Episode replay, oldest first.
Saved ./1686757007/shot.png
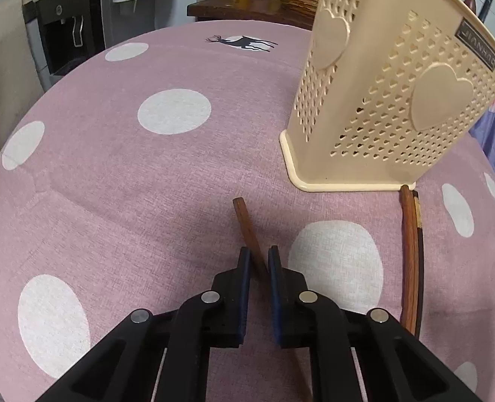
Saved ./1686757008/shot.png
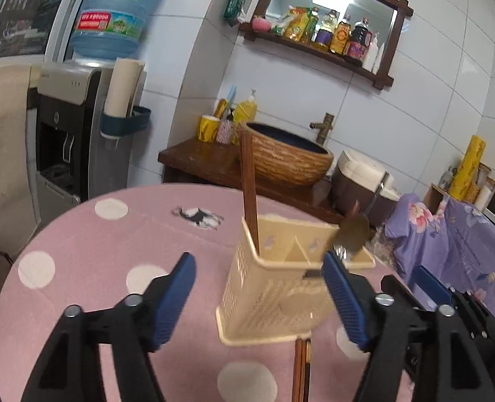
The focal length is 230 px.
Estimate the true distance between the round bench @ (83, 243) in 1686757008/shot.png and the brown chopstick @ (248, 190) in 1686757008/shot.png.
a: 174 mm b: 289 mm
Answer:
b
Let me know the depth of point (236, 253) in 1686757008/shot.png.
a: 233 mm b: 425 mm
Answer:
a
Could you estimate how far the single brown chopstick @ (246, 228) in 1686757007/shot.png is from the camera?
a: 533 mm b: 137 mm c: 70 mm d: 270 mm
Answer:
b
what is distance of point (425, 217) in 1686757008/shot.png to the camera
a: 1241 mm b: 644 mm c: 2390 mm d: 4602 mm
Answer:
b
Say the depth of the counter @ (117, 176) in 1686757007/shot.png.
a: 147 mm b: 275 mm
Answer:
a
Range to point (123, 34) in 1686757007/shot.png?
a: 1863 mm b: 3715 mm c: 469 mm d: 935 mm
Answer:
c
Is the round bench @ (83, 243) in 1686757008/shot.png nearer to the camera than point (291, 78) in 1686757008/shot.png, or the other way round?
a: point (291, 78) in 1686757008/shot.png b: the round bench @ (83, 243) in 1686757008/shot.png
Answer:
b
